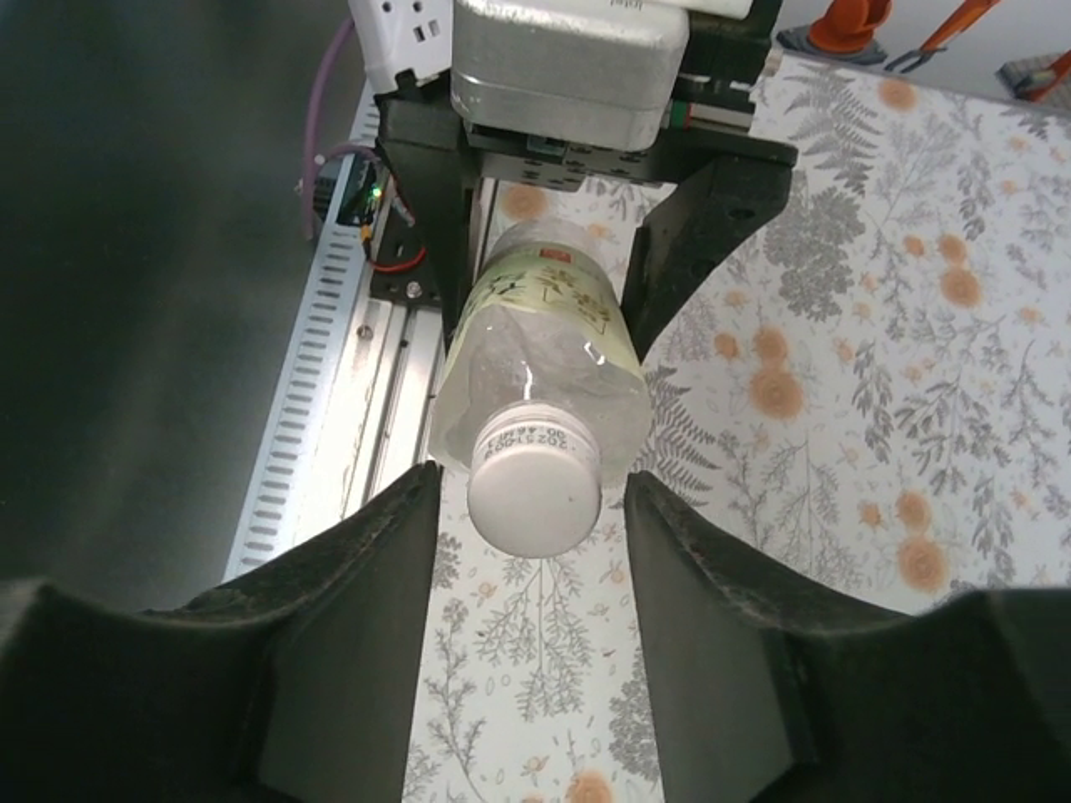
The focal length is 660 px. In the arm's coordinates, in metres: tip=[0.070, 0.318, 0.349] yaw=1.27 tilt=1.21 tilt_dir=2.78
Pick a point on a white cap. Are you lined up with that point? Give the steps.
White cap: at (536, 485)
Spot straight below the gripper: (531, 483)
Error right in the picture ≈ 0.000 m
Error up in the picture ≈ -0.002 m
Picture right, in the arm's axes = (cos(yaw), sin(yaw)) = (cos(1.27), sin(1.27)) = (0.296, 0.955)
Picture up, in the arm's axes = (-sin(yaw), cos(yaw)) = (-0.955, 0.296)
Move = error right × picture right + error up × picture up = 0.000 × (0.296, 0.955) + (-0.002) × (-0.955, 0.296) = (0.002, -0.001) m
New position = tip + move = (0.070, 0.318) + (0.002, -0.001) = (0.072, 0.317) m
Distance to move = √(0.002² + (-0.001)²) = 0.002 m
Lined up (within 0.02 m)? 0.002 < 0.02, so yes
